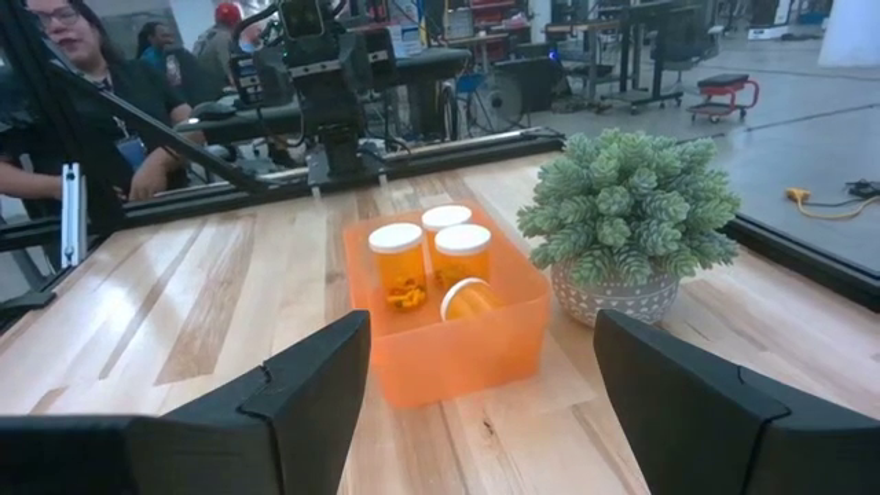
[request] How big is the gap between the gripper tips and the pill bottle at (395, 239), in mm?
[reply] 268
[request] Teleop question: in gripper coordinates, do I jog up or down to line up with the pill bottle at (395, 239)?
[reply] down
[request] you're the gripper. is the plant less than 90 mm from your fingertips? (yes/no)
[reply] No
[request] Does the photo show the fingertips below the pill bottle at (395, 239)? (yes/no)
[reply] Yes
